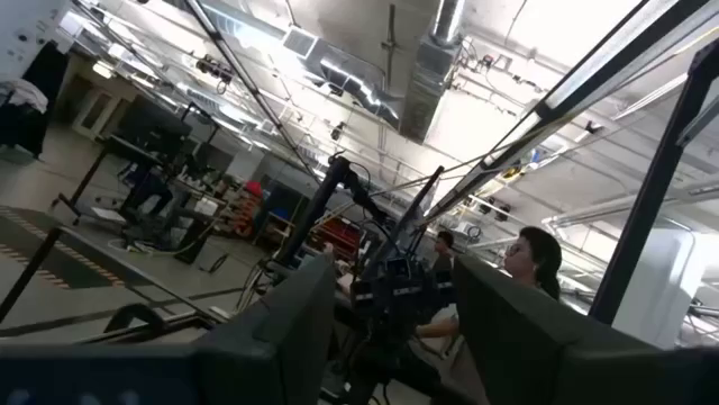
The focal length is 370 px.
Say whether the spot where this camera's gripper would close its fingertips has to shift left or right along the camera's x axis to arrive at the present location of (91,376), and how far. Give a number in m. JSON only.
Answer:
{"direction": "left", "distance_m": 0.037}

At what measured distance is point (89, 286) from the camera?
6.476 feet

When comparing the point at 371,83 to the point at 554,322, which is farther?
the point at 371,83

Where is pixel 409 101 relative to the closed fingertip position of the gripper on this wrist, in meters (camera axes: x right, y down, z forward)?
(0.357, -0.835, 2.748)

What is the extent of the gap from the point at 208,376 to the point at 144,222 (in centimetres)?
388.2

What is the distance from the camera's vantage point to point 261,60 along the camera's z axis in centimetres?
370.1

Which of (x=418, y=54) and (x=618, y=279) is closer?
(x=618, y=279)

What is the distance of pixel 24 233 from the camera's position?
6.970 ft

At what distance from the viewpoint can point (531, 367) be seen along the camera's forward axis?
0.066 meters

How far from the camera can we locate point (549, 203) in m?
3.634

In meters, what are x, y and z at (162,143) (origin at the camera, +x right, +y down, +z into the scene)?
(-1.907, -0.593, 3.440)

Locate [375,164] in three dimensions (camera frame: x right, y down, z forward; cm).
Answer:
(16.4, -51.5, 458.8)

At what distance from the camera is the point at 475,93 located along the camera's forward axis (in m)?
2.770

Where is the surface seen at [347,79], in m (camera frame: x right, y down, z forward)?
(-0.124, -1.037, 2.984)

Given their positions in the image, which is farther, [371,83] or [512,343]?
[371,83]

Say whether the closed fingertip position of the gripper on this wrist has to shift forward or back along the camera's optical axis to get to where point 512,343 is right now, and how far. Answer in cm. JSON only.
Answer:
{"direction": "back", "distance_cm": 3.7}

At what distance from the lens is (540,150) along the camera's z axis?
3.037 metres

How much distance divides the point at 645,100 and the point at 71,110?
5.235 metres

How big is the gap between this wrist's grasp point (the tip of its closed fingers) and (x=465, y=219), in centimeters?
425.3

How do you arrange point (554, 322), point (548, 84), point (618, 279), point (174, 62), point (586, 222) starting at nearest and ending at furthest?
point (554, 322) → point (618, 279) → point (548, 84) → point (586, 222) → point (174, 62)

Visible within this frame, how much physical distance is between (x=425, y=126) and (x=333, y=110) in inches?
53.18

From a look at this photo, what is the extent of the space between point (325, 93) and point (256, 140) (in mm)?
1037

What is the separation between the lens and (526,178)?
3478mm

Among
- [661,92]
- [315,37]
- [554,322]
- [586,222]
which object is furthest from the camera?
[586,222]

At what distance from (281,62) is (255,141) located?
1157mm

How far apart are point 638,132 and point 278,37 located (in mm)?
2735

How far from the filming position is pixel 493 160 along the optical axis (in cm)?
297.7
